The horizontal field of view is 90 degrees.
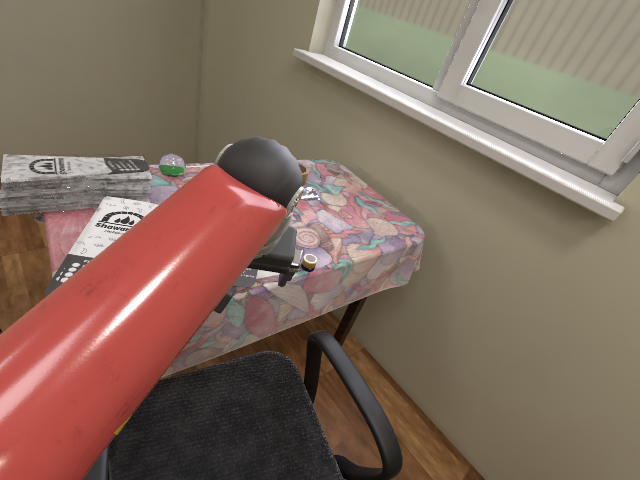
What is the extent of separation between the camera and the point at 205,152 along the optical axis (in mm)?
2336

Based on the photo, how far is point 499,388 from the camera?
3.580ft

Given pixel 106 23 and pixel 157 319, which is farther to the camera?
pixel 106 23

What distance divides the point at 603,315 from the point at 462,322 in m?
0.392

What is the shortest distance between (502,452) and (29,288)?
1933mm

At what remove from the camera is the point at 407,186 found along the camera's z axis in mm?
1174

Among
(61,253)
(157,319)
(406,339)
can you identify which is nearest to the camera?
(157,319)

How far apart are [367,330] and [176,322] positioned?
1.411 metres

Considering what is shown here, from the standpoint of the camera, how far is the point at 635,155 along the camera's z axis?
78.5 centimetres

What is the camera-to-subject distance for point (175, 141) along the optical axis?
2277 millimetres

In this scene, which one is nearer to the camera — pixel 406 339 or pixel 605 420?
pixel 605 420

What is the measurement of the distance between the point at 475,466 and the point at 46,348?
1.545 m

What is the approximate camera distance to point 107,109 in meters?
1.901

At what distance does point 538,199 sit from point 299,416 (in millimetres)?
844

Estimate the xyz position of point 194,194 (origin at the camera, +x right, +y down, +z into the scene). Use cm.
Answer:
(-8.4, -3.1, 21.6)

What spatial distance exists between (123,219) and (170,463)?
476 mm

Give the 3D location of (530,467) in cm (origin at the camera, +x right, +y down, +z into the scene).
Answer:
(70.4, 76.0, 107.4)

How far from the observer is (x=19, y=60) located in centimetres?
155.1

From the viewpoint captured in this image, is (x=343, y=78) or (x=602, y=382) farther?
(x=343, y=78)

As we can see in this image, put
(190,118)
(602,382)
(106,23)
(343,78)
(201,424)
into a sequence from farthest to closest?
1. (190,118)
2. (106,23)
3. (343,78)
4. (602,382)
5. (201,424)

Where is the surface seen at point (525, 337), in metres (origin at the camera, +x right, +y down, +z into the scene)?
(0.633, 0.301, 0.991)

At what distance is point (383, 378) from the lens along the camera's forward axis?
1442 mm

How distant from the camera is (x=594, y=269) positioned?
82.7 centimetres
